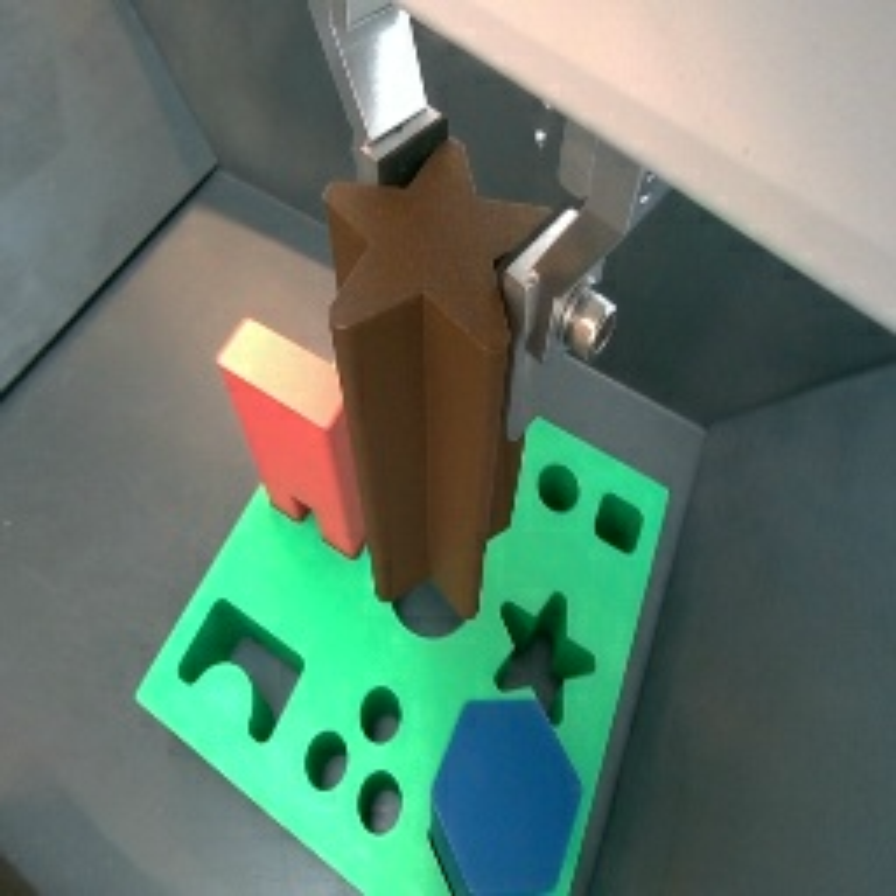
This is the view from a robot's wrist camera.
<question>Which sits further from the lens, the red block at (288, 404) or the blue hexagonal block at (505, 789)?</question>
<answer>The red block</answer>
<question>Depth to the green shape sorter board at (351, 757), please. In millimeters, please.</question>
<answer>About 278 mm</answer>
